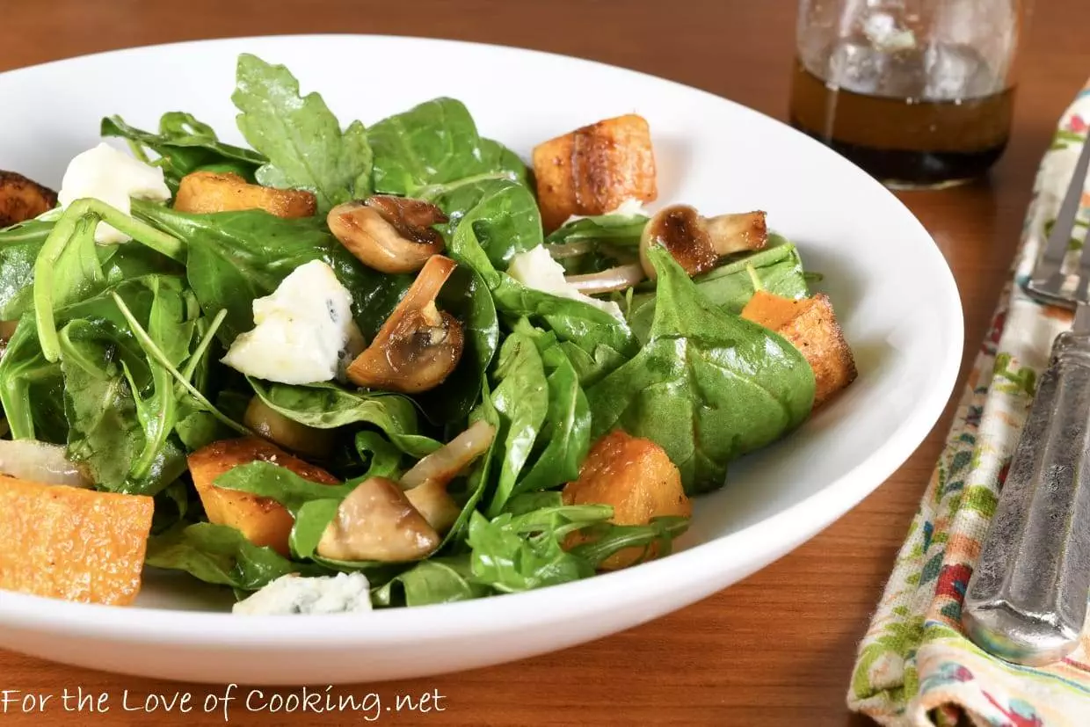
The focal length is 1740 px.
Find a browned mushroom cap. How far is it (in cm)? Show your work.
Location: (413, 339)
Edge pixels: (385, 389), (455, 264)
Span in the image = √((455 - 385)² + (389 - 264)²) = 143 px
True span ≈ 2.9 cm
Depth = focal length × true span / span in the image = 1740 × 2.9 / 143 = 35.3 cm
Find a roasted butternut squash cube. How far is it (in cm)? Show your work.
Location: (249, 505)
Edge pixels: (193, 453), (294, 521)
Span in the image = √((294 - 193)² + (521 - 453)²) = 122 px
True span ≈ 2.4 cm
Depth = focal length × true span / span in the image = 1740 × 2.4 / 122 = 34.2 cm
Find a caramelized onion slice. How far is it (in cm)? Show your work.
Location: (443, 472)
Edge pixels: (420, 512), (482, 419)
Span in the image = √((482 - 420)² + (512 - 419)²) = 112 px
True span ≈ 2.2 cm
Depth = focal length × true span / span in the image = 1740 × 2.2 / 112 = 34.2 cm
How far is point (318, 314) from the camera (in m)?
0.352
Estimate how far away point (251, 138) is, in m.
0.424
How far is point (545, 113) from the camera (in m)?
0.486
